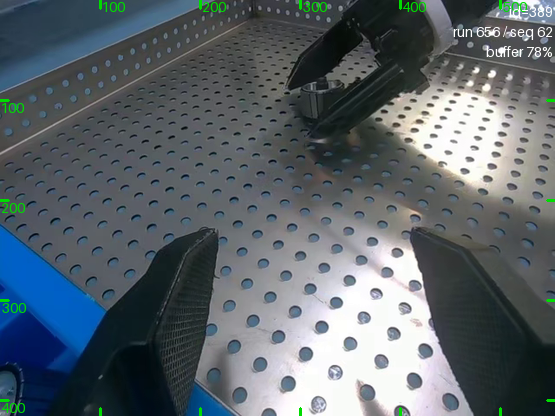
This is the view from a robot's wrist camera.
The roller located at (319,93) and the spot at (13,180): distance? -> Around 0.244 m.
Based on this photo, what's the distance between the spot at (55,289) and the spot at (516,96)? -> Around 0.371 m.
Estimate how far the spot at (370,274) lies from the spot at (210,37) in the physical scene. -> Around 0.362 m.
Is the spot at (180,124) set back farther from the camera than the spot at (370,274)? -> Yep.
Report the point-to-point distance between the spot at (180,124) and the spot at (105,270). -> Around 0.146 m.
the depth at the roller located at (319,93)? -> Around 0.270 m.
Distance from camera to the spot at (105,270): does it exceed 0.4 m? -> Nope.
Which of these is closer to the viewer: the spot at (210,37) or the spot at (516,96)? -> The spot at (516,96).
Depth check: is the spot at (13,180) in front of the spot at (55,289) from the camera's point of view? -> Nope.
